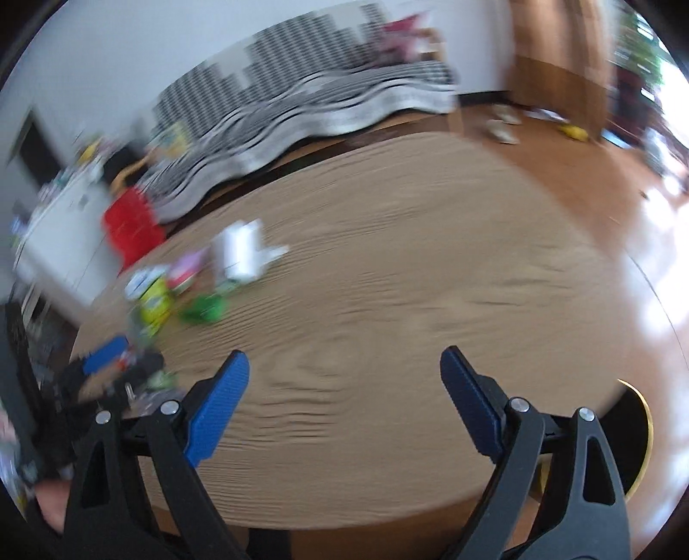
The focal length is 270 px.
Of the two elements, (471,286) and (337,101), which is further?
(337,101)

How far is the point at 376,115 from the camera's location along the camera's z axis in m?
0.857

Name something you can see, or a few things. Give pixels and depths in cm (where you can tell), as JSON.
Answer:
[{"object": "black gold-rimmed bin", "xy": [633, 426]}, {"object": "table", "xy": [409, 280], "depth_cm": 25.5}]

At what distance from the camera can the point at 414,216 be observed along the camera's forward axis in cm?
30.6

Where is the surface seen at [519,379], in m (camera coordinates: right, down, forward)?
(0.137, 0.077, 0.166)

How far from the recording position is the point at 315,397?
0.214 meters

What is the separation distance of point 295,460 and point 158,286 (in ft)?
1.106

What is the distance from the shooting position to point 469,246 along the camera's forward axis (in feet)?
0.839

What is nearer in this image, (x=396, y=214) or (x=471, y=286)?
(x=471, y=286)

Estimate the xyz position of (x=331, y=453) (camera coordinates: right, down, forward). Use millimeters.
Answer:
(-12, 137, 180)

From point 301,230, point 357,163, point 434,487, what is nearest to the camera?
point 434,487

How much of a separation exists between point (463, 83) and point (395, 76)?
1.125m

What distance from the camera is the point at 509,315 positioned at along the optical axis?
200 mm

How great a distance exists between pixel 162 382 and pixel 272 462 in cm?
19.4

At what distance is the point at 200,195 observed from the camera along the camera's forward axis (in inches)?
38.28

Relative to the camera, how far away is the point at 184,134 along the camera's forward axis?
1164 millimetres

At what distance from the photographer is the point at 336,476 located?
0.167m

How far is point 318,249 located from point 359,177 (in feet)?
0.508
